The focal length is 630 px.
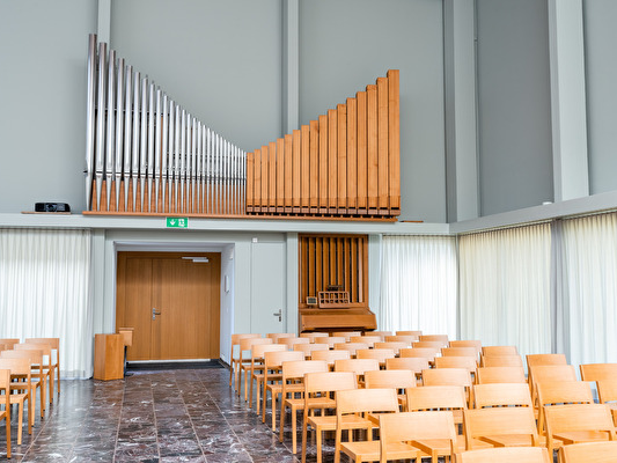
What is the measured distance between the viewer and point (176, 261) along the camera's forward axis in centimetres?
1415

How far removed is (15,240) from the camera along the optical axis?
37.6ft

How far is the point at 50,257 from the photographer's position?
11585mm

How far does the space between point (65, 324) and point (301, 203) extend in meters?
4.90

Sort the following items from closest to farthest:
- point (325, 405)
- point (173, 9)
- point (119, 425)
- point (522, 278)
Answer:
point (325, 405)
point (119, 425)
point (522, 278)
point (173, 9)

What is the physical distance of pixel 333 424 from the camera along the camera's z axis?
5.41 metres

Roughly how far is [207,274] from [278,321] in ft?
8.66

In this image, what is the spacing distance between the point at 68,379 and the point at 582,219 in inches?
359

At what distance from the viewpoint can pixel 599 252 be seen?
30.1 ft

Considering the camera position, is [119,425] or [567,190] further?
[567,190]

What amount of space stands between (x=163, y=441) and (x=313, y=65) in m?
9.16

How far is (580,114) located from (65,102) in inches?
369

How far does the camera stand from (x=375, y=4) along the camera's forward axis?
13993 mm

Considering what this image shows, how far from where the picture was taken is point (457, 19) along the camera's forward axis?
1372 cm

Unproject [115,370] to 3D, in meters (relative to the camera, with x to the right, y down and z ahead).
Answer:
(-3.43, 2.47, 11.10)

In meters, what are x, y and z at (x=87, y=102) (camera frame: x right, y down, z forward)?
(-4.01, -2.34, 11.36)

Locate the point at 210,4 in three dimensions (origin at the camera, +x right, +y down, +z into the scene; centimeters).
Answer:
(-207, -479, 1318)

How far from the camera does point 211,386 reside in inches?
404

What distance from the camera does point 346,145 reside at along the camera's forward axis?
39.7 feet

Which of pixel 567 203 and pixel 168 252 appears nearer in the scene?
pixel 567 203

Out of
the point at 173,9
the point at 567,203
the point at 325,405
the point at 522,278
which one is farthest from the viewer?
the point at 173,9

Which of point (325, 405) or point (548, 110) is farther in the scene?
point (548, 110)

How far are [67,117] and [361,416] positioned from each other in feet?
29.6
